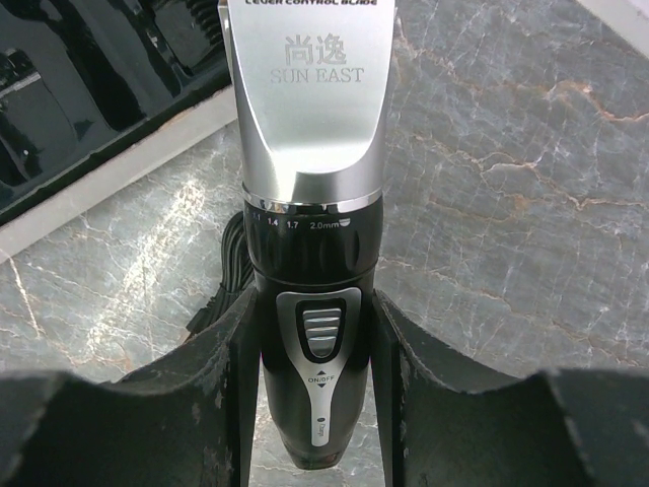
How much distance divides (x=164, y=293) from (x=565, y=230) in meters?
0.29

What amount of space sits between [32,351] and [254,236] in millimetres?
264

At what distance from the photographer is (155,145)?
0.27m

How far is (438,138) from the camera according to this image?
27.8cm

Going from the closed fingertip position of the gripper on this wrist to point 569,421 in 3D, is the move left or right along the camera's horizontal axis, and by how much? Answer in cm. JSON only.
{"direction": "right", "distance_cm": 2.2}

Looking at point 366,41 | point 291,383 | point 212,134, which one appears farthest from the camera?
point 212,134

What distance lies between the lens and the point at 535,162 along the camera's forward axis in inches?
11.17

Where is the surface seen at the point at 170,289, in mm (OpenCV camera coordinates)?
(-107, 32, 278)

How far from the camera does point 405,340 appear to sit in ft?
0.31

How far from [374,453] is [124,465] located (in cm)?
5.0

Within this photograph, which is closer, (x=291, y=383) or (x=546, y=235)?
(x=291, y=383)

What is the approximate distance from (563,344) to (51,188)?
14.08 inches

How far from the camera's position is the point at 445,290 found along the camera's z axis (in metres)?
0.29

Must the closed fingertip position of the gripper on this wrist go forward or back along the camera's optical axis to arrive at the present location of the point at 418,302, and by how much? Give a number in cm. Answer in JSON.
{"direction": "forward", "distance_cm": 13.9}

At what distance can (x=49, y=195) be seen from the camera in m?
0.22

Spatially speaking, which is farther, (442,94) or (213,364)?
(442,94)

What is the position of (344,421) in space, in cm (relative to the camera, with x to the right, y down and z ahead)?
(0.8, 6.2, 13.9)

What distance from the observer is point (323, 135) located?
0.09m

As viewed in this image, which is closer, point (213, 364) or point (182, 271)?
point (213, 364)

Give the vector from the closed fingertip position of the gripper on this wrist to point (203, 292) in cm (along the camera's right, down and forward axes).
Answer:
(-8.2, 1.3, 13.0)

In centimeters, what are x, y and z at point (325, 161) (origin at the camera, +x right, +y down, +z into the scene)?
(0.1, -1.9, 9.3)

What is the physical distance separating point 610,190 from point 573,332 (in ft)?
0.36

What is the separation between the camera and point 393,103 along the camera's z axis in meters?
0.28

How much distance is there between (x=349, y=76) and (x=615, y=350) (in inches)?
12.80

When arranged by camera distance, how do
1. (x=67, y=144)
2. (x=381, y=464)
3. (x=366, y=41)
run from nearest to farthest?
(x=381, y=464) < (x=366, y=41) < (x=67, y=144)

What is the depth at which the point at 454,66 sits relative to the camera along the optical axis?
0.28 metres

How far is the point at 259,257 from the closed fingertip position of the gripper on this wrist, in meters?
0.05
